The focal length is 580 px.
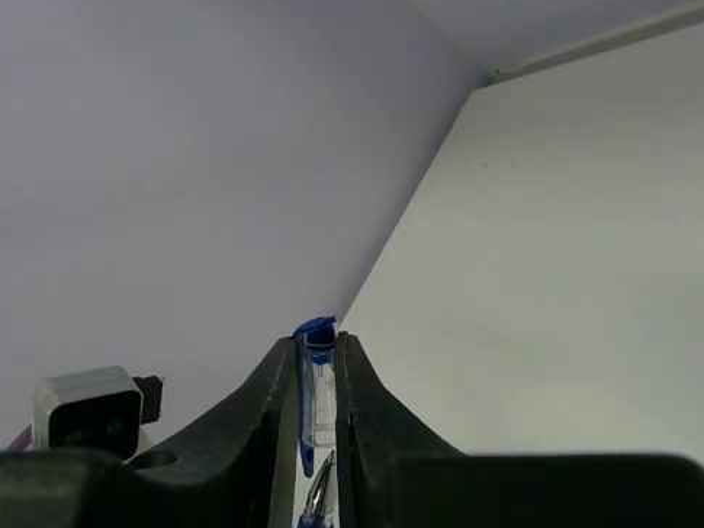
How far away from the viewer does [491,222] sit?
0.609 metres

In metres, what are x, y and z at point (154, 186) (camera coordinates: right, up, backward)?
(-0.234, 0.092, -0.675)

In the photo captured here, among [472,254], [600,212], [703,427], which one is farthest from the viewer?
[472,254]

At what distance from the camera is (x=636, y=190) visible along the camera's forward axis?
46.2 cm

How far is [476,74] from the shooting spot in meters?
0.825

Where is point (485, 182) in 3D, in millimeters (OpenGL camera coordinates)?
(152, 94, -662)

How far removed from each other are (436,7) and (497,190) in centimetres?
28.8

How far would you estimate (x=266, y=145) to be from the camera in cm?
72.1

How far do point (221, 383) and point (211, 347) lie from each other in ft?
0.163

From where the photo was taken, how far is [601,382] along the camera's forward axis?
0.392 meters

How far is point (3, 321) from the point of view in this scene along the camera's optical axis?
62.5cm

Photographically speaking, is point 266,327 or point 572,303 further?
point 266,327

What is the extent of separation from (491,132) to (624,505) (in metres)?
0.720

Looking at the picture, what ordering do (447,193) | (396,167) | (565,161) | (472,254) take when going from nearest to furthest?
1. (565,161)
2. (472,254)
3. (447,193)
4. (396,167)

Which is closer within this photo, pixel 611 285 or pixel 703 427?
pixel 703 427

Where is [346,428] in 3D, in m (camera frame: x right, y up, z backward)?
(-0.001, -0.026, -0.089)

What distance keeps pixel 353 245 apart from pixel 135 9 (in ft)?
1.265

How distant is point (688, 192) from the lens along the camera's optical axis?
0.419 metres

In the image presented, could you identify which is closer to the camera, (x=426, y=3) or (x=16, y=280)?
(x=16, y=280)

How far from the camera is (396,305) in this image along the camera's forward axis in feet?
2.226

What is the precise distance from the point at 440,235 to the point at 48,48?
0.484 metres

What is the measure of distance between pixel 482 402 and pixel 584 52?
0.425 meters

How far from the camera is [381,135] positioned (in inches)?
30.63
